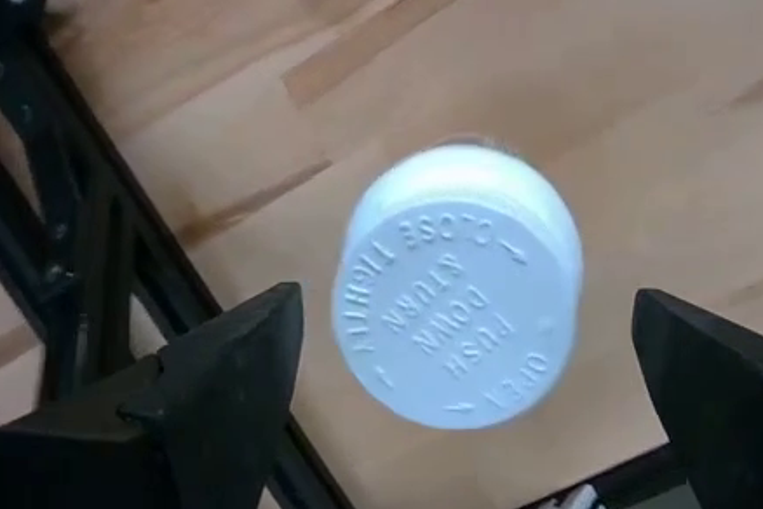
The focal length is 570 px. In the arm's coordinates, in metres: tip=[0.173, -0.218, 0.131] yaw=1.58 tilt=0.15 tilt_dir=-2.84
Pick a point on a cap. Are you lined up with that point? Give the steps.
Cap: pixel (462, 267)
Where the gripper would land: (476, 307)
Error right in the image ≈ -0.003 m
Error up in the image ≈ 0.008 m
Image right, in the arm's axes = (cos(yaw), sin(yaw)) = (cos(1.58), sin(1.58)) = (-0.009, 1.000)
Image up, in the arm's axes = (-sin(yaw), cos(yaw)) = (-1.000, -0.009)
Move = error right * image right + error up * image up = -0.003 * (-0.009, 1.000) + 0.008 * (-1.000, -0.009) = (-0.008, -0.003) m
Target = tip + move = (0.173, -0.218) + (-0.008, -0.003) = (0.165, -0.221) m
Length of the move = sqrt((-0.008)^2 + (-0.003)^2) = 0.009 m
Lined up (within 0.02 m)? 0.009 < 0.02, so yes
